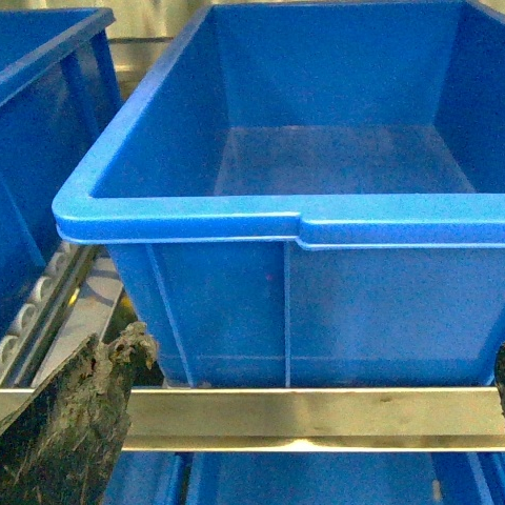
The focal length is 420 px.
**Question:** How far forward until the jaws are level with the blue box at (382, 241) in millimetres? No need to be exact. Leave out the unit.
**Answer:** 81

